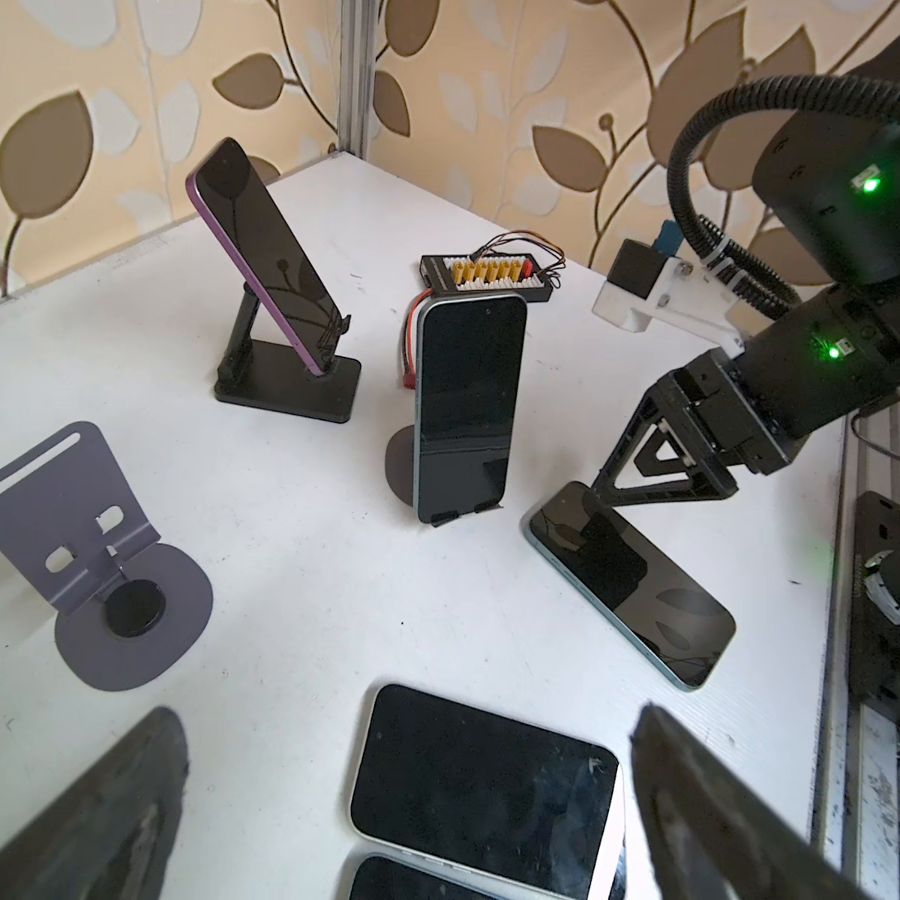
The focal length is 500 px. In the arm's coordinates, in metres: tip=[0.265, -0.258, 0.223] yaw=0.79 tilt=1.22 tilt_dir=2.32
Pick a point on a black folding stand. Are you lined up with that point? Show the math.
Black folding stand: at (292, 382)
Spot straight below the gripper: (357, 868)
Error right in the picture ≈ -0.076 m
Error up in the picture ≈ 0.309 m
Picture right, in the arm's axes = (cos(yaw), sin(yaw)) = (cos(0.79), sin(0.79)) = (0.704, 0.710)
Picture up, in the arm's axes = (-sin(yaw), cos(yaw)) = (-0.710, 0.704)
Move = error right × picture right + error up × picture up = -0.076 × (0.704, 0.710) + 0.309 × (-0.710, 0.704) = (-0.273, 0.164) m
Target = tip + move = (0.265, -0.258) + (-0.273, 0.164) = (-0.008, -0.094) m
Length of the move = √((-0.273)² + 0.164²) = 0.318 m
Lined up (within 0.02 m)? 0.318 ≥ 0.02, so no
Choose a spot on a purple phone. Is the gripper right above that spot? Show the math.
Purple phone: at (270, 249)
Spot straight below the gripper: (357, 868)
Error right in the picture ≈ -0.086 m
Error up in the picture ≈ 0.301 m
Picture right, in the arm's axes = (cos(yaw), sin(yaw)) = (cos(0.79), sin(0.79)) = (0.704, 0.710)
Picture up, in the arm's axes = (-sin(yaw), cos(yaw)) = (-0.710, 0.704)
Move = error right × picture right + error up × picture up = -0.086 × (0.704, 0.710) + 0.301 × (-0.710, 0.704) = (-0.274, 0.151) m
Target = tip + move = (0.265, -0.258) + (-0.274, 0.151) = (-0.009, -0.107) m
Length of the move = √((-0.274)² + 0.151²) = 0.313 m
Lined up (within 0.02 m)? 0.313 ≥ 0.02, so no
